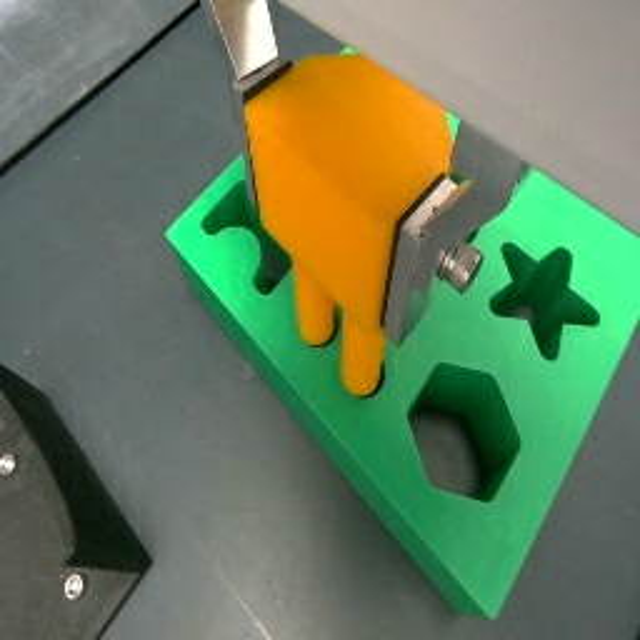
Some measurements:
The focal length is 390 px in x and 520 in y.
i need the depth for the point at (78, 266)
About 29.8cm.
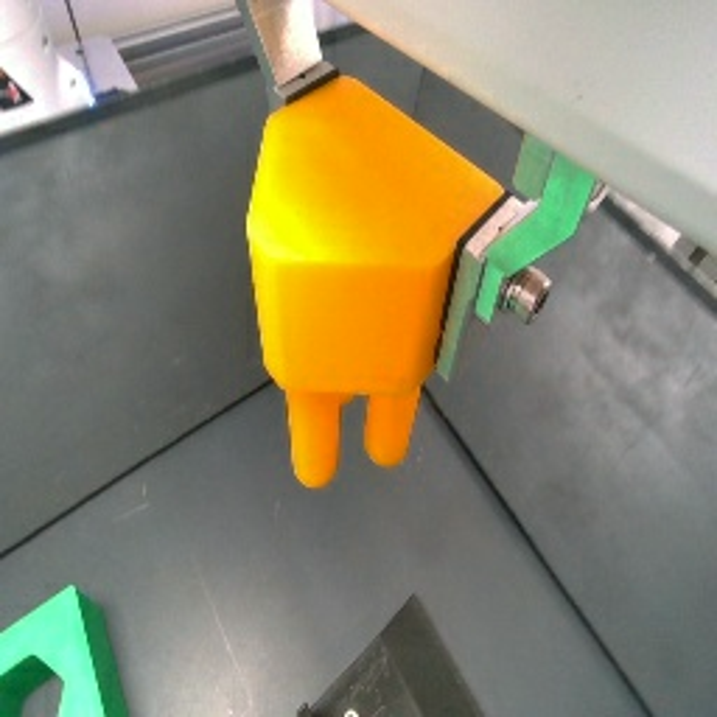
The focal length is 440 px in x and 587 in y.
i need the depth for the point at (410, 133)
About 13.3cm.
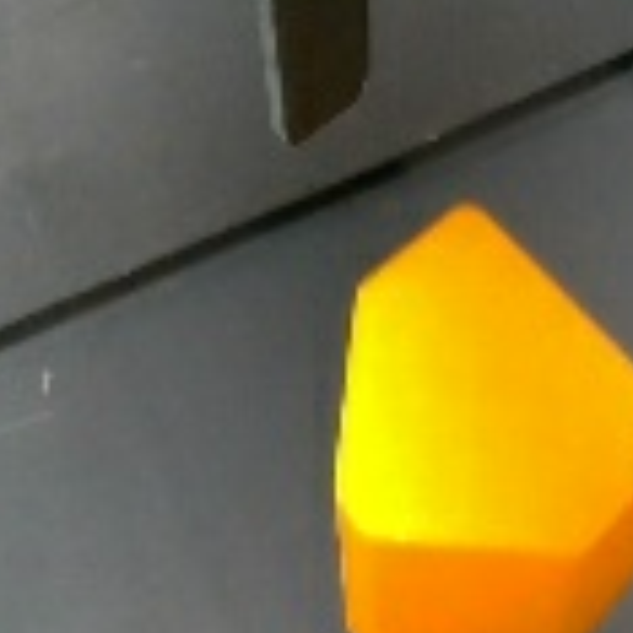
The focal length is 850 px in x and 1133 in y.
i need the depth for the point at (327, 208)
About 34.0cm.
